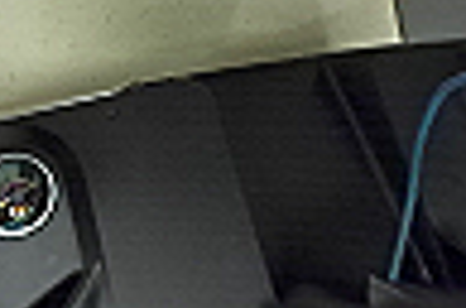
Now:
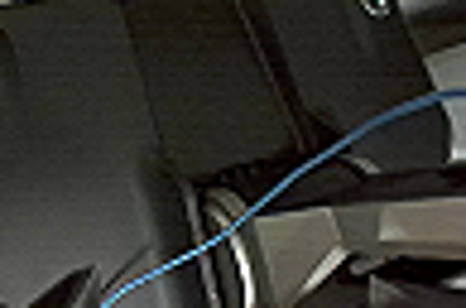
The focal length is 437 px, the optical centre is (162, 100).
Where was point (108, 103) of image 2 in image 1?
[209, 245]
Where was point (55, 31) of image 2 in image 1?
[136, 142]
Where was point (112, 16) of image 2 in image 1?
[208, 118]
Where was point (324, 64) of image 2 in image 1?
[447, 166]
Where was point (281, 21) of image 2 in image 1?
[397, 111]
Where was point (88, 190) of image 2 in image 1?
out of view
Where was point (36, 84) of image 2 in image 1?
[114, 223]
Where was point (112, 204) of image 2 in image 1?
out of view
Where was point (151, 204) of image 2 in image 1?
out of view
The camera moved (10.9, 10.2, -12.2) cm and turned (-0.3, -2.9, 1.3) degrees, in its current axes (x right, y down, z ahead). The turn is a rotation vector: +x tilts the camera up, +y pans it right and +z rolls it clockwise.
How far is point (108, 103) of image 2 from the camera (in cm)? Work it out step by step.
Same point in image 1: (209, 245)
Lens distortion: small
Corrected for the turn = (209, 245) rotated by (0.3, 2.9, -1.3) degrees = (235, 242)
Parallax in y = 242 - 103 = 139 px
Pixels from centre = 242 - 100 = 142 px
Depth = (focal length * move down - pixels from centre * move ahead) / parallax = (437 * 10.2 - 142 * (-12.2)) / 139 = (4457.4 - (-1732.4)) / 139 = 6189.8 / 139 = 44.5 cm
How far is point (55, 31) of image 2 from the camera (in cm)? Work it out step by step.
Same point in image 1: (136, 142)
Lens distortion: small
Corrected for the turn = (136, 142) rotated by (0.3, 2.9, -1.3) degrees = (159, 140)
Parallax in y = 140 - 31 = 109 px
Pixels from centre = 140 - 100 = 40 px
Depth = (focal length * move down - pixels from centre * move ahead) / parallax = (437 * 10.2 - 40 * (-12.2)) / 109 = (4457.4 - (-488)) / 109 = 4945.4 / 109 = 45.4 cm
